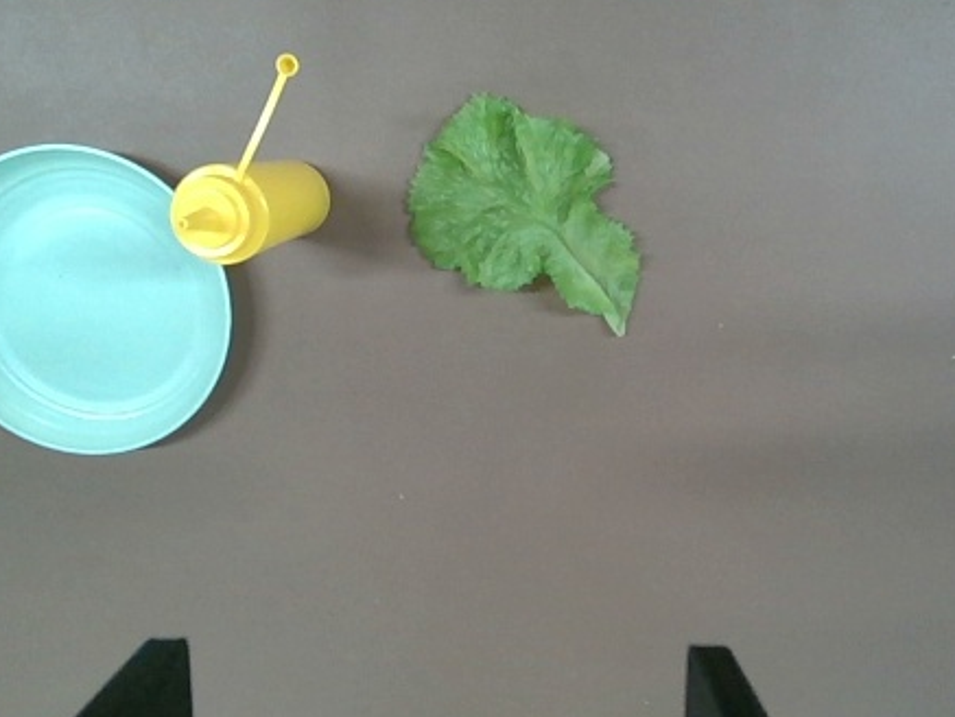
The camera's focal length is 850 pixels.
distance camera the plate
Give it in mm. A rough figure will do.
555 millimeters
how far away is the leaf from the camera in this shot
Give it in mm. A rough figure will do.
525 millimeters
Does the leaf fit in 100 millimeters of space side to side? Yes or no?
No
